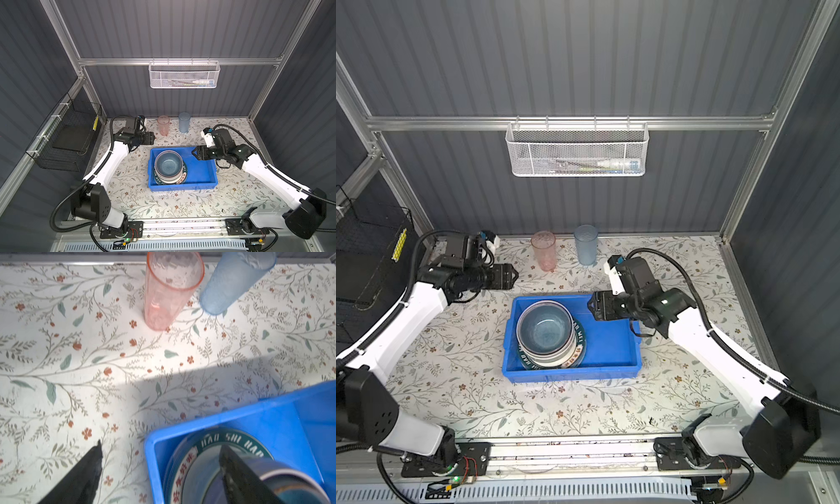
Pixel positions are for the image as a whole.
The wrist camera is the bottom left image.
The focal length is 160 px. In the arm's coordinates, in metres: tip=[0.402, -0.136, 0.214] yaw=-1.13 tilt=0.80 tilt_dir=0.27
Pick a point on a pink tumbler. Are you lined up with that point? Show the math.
Pink tumbler: at (167, 287)
Spot straight below the gripper: (137, 431)
Gap right in the picture ~ 0.025 m
Gap up in the picture ~ 0.174 m
Picture right, in the arm's axes = (cos(yaw), sin(yaw)) = (cos(-1.13), sin(-1.13)) = (0.427, -0.904)
Picture up, in the arm's axes = (-sin(yaw), cos(yaw)) = (0.904, 0.427)
Move = gap right * picture right + gap up * picture up = 0.025 * (0.427, -0.904) + 0.174 * (0.904, 0.427) = (0.168, 0.052) m
New position = tip + move = (0.402, -0.136) + (0.168, 0.052) = (0.570, -0.084) m
Distance to move = sqrt(0.168**2 + 0.052**2) = 0.176 m
Lined up (within 0.02 m)? 0.176 >= 0.02, so no
